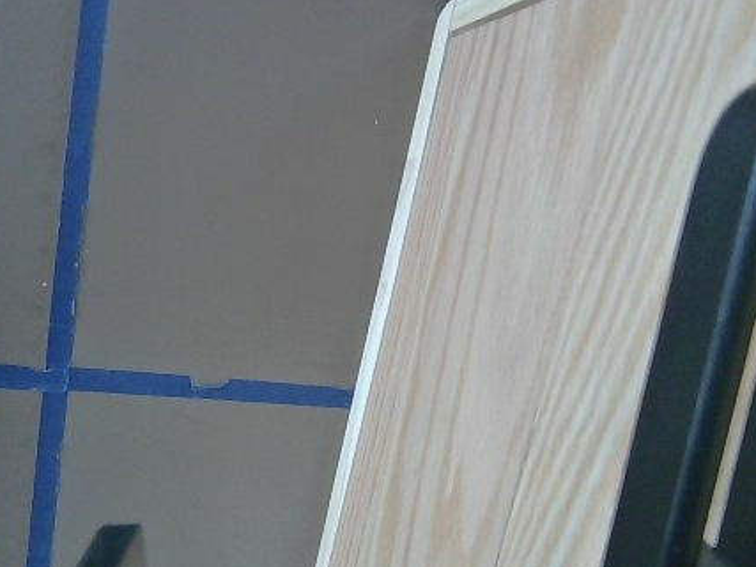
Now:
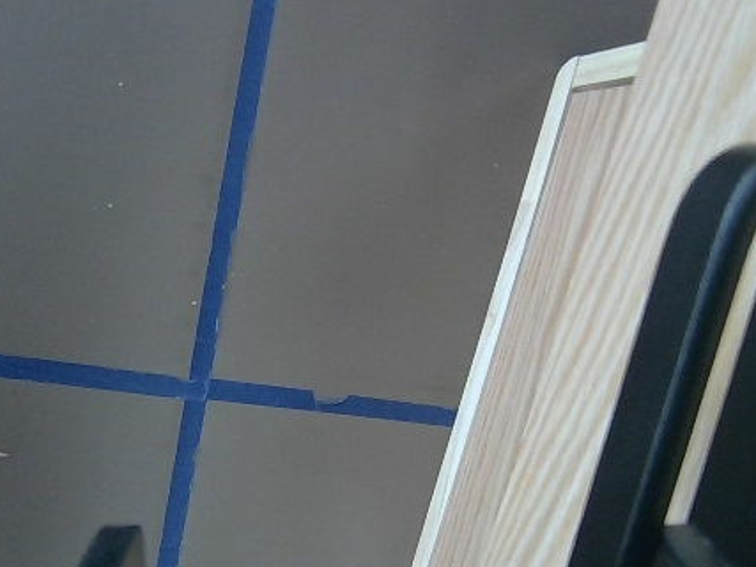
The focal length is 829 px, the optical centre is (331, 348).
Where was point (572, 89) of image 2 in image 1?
[450, 33]
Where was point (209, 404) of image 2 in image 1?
[72, 396]
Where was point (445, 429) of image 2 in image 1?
[339, 410]
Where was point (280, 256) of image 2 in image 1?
[139, 228]
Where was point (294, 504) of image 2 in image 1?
[177, 501]
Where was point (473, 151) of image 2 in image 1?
[349, 106]
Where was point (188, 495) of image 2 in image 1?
[55, 497]
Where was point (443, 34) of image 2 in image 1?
out of view
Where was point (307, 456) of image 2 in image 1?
[187, 448]
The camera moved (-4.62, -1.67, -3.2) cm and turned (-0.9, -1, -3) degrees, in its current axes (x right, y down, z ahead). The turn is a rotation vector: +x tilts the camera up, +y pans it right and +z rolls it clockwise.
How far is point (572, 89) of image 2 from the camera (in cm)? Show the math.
In image 1: (450, 33)
Lens distortion: small
Without the rotation = (450, 33) rotated by (0.9, 1, 3) degrees = (482, 24)
Disparity in x = 482 - 572 = -90 px
Pixels from centre = 482 - 331 = 151 px
Depth = (focal length * move right - pixels from centre * move ahead) / disparity = (829 * (-4.62) - 151 * (-3.2)) / (-90) = (-3829.98 - (-483.2)) / (-90) = -3346.78 / (-90) = 37.2 cm
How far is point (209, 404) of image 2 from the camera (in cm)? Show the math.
In image 1: (72, 396)
Lens distortion: small
Without the rotation = (72, 396) rotated by (0.9, 1, 3) degrees = (86, 370)
Disparity in x = 86 - 209 = -123 px
Pixels from centre = 86 - 331 = -245 px
Depth = (focal length * move right - pixels from centre * move ahead) / disparity = (829 * (-4.62) - (-245) * (-3.2)) / (-123) = (-3829.98 - 784) / (-123) = -4613.98 / (-123) = 37.5 cm
